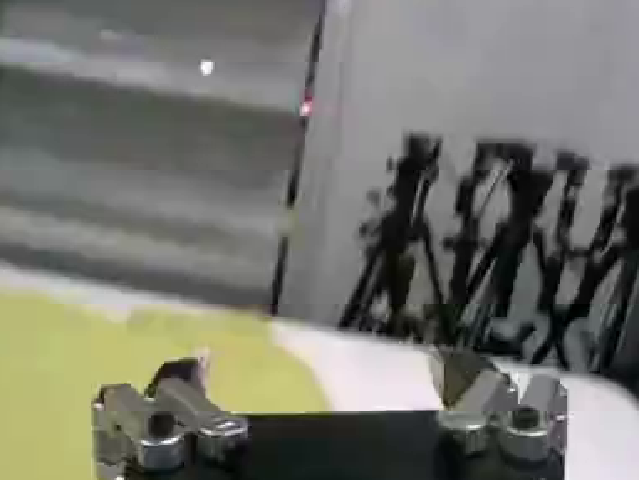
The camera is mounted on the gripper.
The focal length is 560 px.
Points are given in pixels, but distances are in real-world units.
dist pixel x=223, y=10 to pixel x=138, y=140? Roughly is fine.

0.4 m

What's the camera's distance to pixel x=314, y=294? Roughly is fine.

1.7 m

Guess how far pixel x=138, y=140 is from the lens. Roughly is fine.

1.5 m

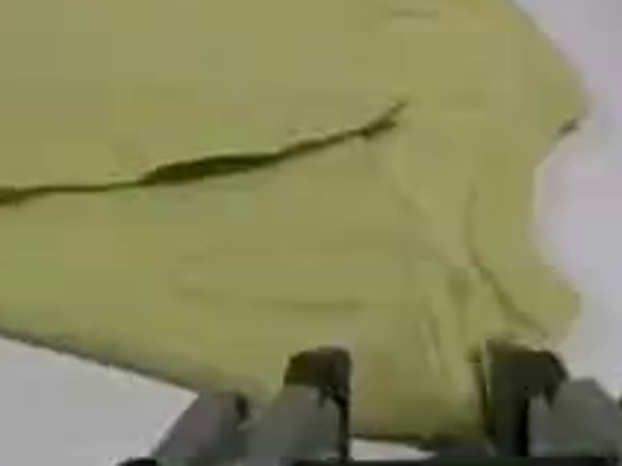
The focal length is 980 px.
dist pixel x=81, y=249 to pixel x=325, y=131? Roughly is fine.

0.1 m

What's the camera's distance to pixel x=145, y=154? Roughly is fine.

0.3 m

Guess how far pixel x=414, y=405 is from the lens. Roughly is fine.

0.2 m

